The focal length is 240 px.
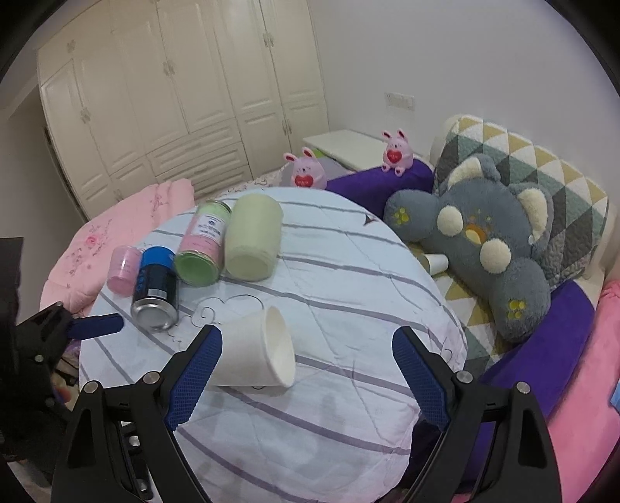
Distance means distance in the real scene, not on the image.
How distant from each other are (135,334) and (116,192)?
1984 millimetres

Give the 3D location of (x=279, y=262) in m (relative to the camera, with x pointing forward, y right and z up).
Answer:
(0.321, -0.036, 0.004)

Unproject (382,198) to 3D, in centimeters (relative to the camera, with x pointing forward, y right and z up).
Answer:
(75.3, 25.6, 22.5)

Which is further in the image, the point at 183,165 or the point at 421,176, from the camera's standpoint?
the point at 183,165

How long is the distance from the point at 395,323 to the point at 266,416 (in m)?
0.154

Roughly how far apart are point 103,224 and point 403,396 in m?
1.549

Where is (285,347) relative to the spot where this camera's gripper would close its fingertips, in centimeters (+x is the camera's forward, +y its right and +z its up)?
(9.0, -2.1, -4.2)

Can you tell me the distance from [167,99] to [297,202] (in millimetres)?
1749

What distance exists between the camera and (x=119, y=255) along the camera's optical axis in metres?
0.315

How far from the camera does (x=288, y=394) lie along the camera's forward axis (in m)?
0.193

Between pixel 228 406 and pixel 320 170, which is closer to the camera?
pixel 228 406

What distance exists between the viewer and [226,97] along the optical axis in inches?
56.95

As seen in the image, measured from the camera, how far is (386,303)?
24.5cm

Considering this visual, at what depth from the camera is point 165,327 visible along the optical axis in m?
0.263

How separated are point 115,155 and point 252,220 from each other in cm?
197.3

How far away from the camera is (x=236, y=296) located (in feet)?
0.946

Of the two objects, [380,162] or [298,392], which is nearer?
[298,392]

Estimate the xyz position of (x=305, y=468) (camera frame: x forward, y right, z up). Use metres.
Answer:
(0.140, -0.001, -0.163)

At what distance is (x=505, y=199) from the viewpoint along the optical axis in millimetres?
454

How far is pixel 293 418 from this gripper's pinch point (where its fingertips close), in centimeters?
10.6

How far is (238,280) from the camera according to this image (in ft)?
1.013

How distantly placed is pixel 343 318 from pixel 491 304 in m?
0.535

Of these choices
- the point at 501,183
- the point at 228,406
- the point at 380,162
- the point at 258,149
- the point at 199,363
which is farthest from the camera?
the point at 258,149

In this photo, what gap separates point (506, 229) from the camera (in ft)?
1.491

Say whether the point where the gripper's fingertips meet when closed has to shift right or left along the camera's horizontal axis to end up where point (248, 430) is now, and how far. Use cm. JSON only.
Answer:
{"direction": "left", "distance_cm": 5.2}

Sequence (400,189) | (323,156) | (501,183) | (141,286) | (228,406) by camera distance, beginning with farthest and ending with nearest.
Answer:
(323,156) → (400,189) → (501,183) → (141,286) → (228,406)

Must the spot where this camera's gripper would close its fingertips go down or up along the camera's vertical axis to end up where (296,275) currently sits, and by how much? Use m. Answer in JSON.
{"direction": "up", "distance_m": 0.023}
